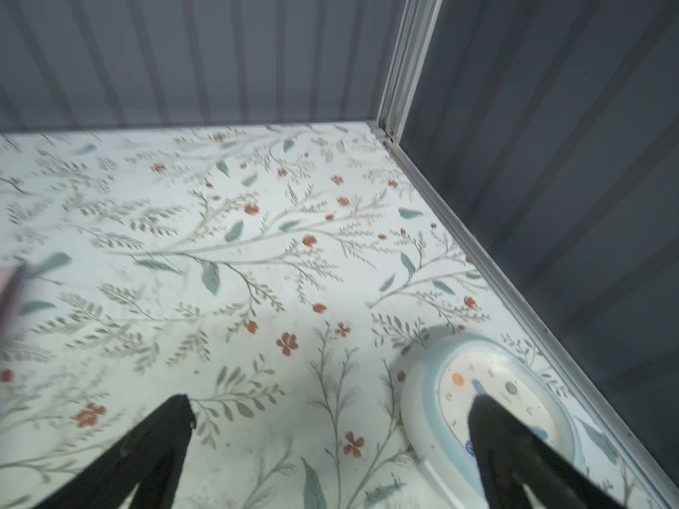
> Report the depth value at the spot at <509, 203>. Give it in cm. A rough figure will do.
Relative to the camera, the spot at <509, 203> sits at a depth of 34cm.
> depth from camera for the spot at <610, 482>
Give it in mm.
From the viewpoint of this photo, the spot at <610, 482> is 197mm away.
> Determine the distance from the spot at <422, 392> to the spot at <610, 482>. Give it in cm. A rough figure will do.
The estimated distance from the spot at <610, 482> to the spot at <422, 392> is 14cm.
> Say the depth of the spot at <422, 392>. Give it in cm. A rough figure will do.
From where the picture was taken, the spot at <422, 392> is about 18cm away.
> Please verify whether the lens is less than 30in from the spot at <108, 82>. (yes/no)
yes
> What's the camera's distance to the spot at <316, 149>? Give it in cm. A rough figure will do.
Relative to the camera, the spot at <316, 149> sits at a depth of 40cm.
